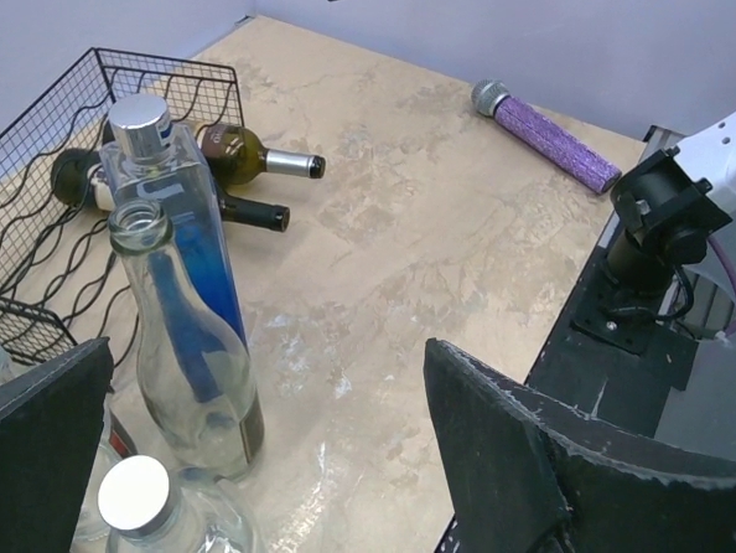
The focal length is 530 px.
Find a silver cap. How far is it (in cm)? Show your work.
Position in the image: (139, 115)
Edge pixels: (133, 96), (148, 157)
Apparent size = sqrt((148 - 133)^2 + (157 - 96)^2) = 63 px
Real size ≈ 3.7 cm
Depth = focal length * real size / apparent size = 530 * 3.7 / 63 = 31.1 cm
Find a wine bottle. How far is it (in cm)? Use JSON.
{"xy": [238, 156], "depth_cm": 65.0}
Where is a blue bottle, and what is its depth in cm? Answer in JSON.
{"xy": [154, 163], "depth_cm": 31.1}
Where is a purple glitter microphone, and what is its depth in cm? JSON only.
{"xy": [497, 106], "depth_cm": 75.7}
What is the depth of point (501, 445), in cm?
9.5
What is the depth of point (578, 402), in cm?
49.6
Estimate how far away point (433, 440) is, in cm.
48.4
